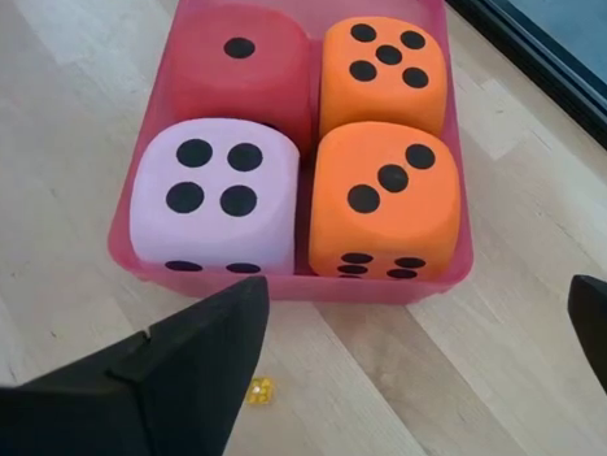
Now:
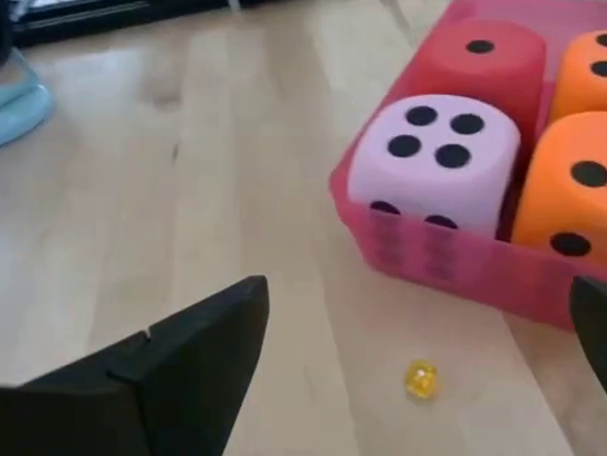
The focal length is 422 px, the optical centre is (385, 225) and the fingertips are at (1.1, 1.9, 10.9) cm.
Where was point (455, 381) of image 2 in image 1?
[286, 377]
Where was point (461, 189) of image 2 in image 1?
[254, 236]
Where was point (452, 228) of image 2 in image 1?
[255, 271]
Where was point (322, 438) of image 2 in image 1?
out of view
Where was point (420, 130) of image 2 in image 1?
[199, 173]
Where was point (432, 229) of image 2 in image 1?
[237, 277]
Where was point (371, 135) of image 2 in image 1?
[145, 187]
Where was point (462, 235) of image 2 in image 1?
[266, 274]
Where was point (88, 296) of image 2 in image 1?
out of view
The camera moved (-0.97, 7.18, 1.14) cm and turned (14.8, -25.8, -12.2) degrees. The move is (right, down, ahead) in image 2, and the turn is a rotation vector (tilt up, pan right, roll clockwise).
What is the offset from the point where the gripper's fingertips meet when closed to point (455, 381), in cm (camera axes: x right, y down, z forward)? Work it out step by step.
In image 1: (286, 377)
Lens distortion: small
With the camera's turn undone = (286, 377) rotated by (-14.8, 25.8, 12.2) degrees = (432, 504)
Parallax in y = 504 - 381 = 123 px
Pixels from centre = 504 - 225 = 279 px
Depth = (focal length * move down - pixels from centre * move ahead) / parallax = (422 * 7.18 - 279 * 1.14) / 123 = (3029.96 - 318.06) / 123 = 2711.9 / 123 = 22.0 cm
Right of the camera = (x - centre x) * depth / focal length = (455 - 385) * 22.0 / 422 = 3.6 cm
Down from the camera = (y - centre y) * depth / focal length = (381 - 225) * 22.0 / 422 = 8.1 cm
Offset = (right, down, depth) - fingertips = (3.6, 8.1, 22.0) - (1.1, 1.9, 10.9) = (2.5, 6.2, 11.1) cm
Would closing now pinch that exact spot? no
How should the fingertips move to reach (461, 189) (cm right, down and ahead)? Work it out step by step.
In image 1: (254, 236)
Lens distortion: small
With the camera's turn undone = (254, 236) rotated by (-14.8, 25.8, 12.2) degrees = (436, 339)
Parallax in y = 339 - 189 = 150 px
Pixels from centre = 339 - 225 = 114 px
Depth = (focal length * move down - pixels from centre * move ahead) / parallax = (422 * 7.18 - 114 * 1.14) / 150 = (3029.96 - 129.96) / 150 = 2900 / 150 = 19.3 cm
Right of the camera = (x - centre x) * depth / focal length = (461 - 385) * 19.3 / 422 = 3.5 cm
Down from the camera = (y - centre y) * depth / focal length = (189 - 225) * 19.3 / 422 = -1.6 cm
Offset = (right, down, depth) - fingertips = (3.5, -1.6, 19.3) - (1.1, 1.9, 10.9) = (2.4, -3.5, 8.4) cm
Would closing now pinch that exact spot? no
